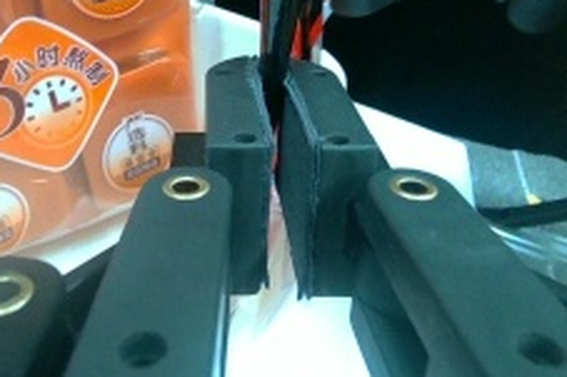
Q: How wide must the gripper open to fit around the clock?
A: About 0.022m.
